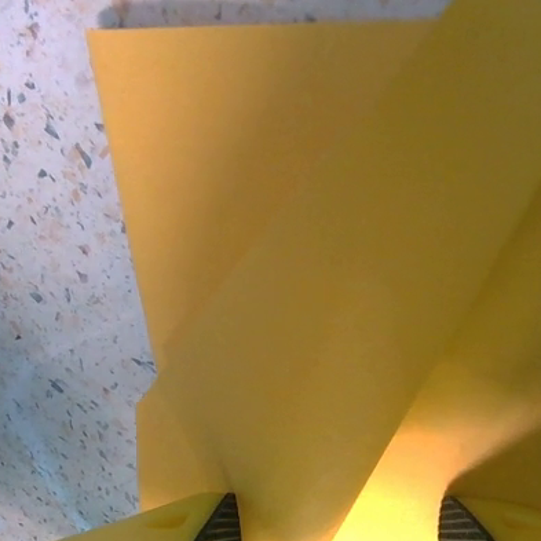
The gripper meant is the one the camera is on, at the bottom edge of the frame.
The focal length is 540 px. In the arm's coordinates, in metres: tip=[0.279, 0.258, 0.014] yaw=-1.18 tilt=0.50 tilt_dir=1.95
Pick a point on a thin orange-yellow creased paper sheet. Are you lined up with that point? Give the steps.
Thin orange-yellow creased paper sheet: at (479, 227)
Going straight down, the gripper lands at: (353, 506)
Offset right in the picture ≈ 0.017 m
Offset up in the picture ≈ 0.052 m
Picture right, in the arm's axes = (cos(yaw), sin(yaw)) = (cos(-1.18), sin(-1.18)) = (0.381, -0.925)
Picture up, in the arm's axes = (-sin(yaw), cos(yaw)) = (0.925, 0.381)
Move = offset right × picture right + offset up × picture up = 0.017 × (0.381, -0.925) + 0.052 × (0.925, 0.381) = (0.055, 0.004) m
Target = tip + move = (0.279, 0.258) + (0.055, 0.004) = (0.334, 0.262) m
Distance to move = √(0.055² + 0.004²) = 0.055 m
Lined up (within 0.02 m)? 0.055 ≥ 0.02, so no
